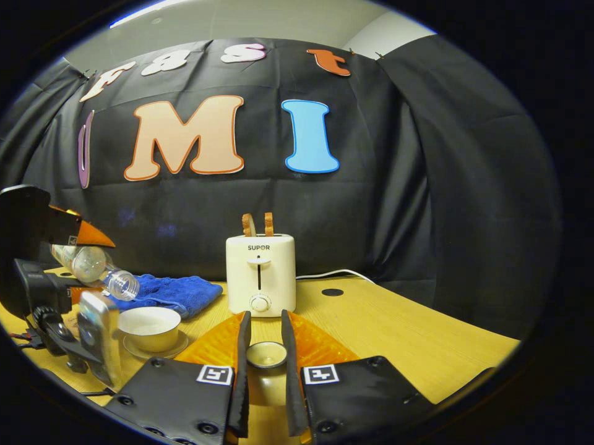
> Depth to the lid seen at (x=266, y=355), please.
Approximately 8.6 cm.
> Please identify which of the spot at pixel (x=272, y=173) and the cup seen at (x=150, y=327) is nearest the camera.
The cup seen at (x=150, y=327).
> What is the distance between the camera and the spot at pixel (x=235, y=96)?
Approximately 52.3 cm.
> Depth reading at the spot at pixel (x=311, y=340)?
Approximately 8.9 cm.
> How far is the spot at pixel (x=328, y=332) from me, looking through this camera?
Approximately 27.7 cm.
